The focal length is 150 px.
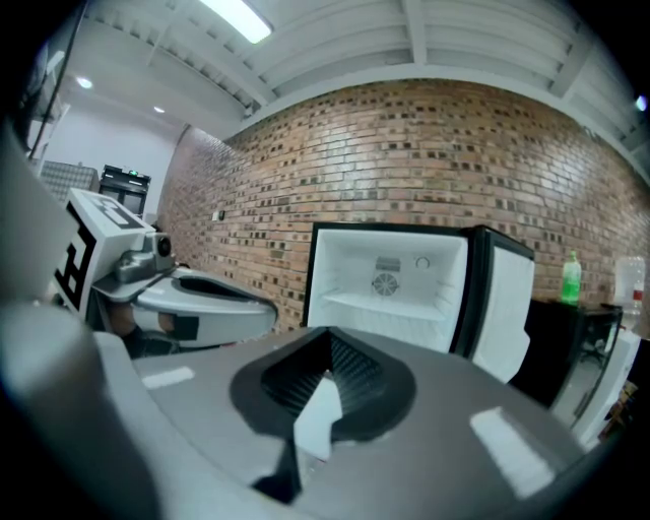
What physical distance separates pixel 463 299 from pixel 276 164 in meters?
1.339

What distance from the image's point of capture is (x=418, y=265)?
0.493 metres

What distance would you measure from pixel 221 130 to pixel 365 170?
6.478 feet

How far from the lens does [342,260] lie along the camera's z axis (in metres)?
0.595

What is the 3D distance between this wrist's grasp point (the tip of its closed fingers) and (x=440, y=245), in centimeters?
38.2

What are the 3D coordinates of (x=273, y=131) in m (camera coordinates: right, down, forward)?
(-0.485, -1.126, 1.139)

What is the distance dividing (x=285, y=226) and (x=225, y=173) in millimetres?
1220

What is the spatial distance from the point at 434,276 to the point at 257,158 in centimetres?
155.6

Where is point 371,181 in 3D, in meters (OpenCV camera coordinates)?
(0.239, -0.394, 0.762)

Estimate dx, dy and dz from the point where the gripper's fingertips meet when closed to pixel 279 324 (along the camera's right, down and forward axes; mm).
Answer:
(-314, 426, 865)

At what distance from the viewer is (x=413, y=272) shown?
49.8 centimetres

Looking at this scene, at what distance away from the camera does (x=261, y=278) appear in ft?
3.479

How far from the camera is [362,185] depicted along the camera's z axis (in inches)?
30.80

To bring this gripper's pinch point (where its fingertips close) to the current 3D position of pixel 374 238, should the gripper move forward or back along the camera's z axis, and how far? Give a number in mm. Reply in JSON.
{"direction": "forward", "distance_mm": 304}

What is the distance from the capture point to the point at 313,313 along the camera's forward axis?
0.439 metres

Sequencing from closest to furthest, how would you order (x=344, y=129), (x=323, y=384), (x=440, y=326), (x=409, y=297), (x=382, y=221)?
(x=440, y=326) → (x=323, y=384) → (x=409, y=297) → (x=382, y=221) → (x=344, y=129)

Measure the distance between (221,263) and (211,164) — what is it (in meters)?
1.534

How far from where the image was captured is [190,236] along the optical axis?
5.824 ft

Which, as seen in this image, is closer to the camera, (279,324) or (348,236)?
(348,236)

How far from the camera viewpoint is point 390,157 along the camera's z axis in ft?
2.359

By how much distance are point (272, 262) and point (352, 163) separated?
814 mm

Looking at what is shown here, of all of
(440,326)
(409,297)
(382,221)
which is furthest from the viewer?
(382,221)

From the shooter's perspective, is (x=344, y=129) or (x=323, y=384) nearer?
(x=323, y=384)

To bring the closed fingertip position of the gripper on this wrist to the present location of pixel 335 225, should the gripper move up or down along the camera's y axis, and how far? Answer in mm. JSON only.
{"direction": "up", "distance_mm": 132}

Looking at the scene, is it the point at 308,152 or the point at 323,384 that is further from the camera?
the point at 308,152

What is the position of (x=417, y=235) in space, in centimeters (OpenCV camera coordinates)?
(21.0, -4.5, 32.3)

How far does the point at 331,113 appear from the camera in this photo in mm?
892
